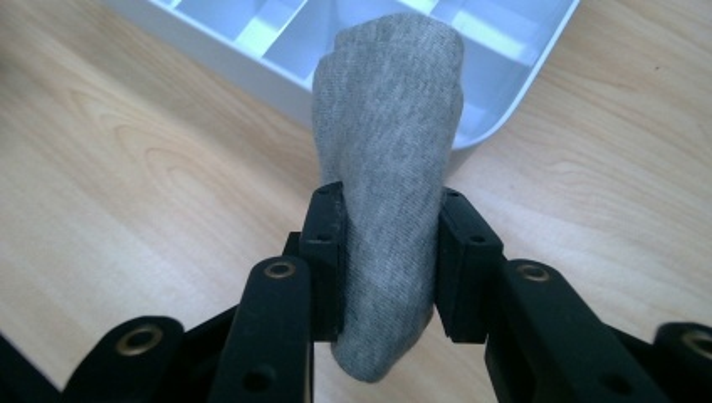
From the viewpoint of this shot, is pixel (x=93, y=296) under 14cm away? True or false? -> False
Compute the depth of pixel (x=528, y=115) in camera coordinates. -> 23.9cm
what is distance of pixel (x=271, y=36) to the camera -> 25.9cm
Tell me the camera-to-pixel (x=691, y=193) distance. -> 22.4cm
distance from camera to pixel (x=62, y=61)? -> 26.4cm
